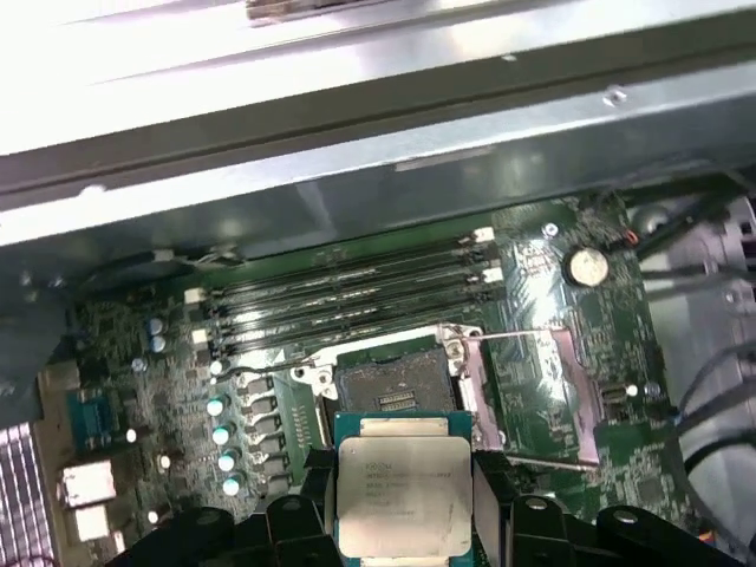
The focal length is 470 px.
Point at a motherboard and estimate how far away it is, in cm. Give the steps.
Pixel: (504, 315)
Edge pixels: (78, 453), (659, 354)
Size in pixels = √((659 - 78)² + (453 - 354)²) = 589 px
Actual size ≈ 30.6 cm
Depth = focal length × actual size / size in pixels = 470 × 30.6 / 589 = 24.4 cm
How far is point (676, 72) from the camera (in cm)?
10.2
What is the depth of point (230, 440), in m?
0.246
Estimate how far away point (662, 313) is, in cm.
26.6
